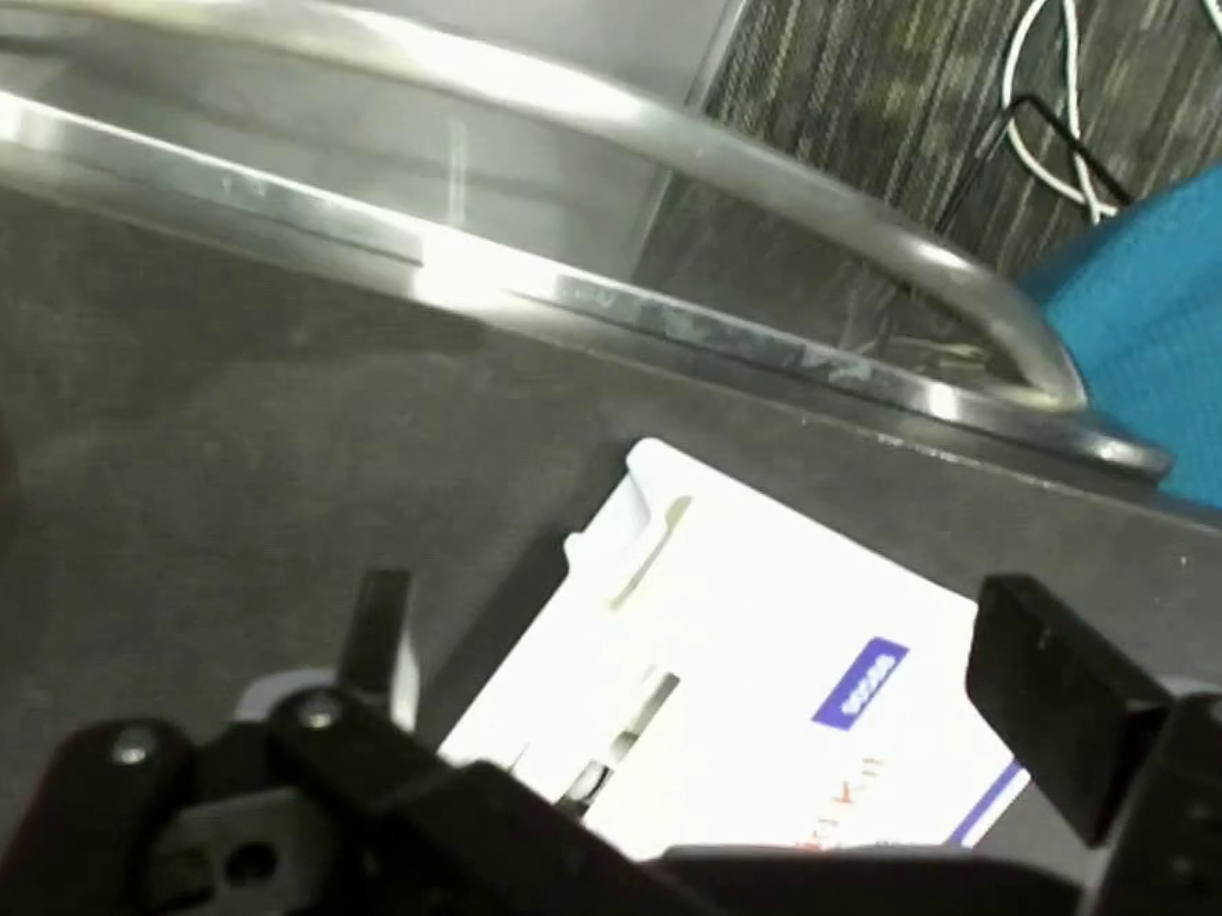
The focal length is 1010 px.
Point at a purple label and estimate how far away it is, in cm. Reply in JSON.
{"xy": [879, 659], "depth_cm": 33.2}
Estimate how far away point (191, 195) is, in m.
0.29
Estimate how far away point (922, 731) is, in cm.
35.0
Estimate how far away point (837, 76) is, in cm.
121.3
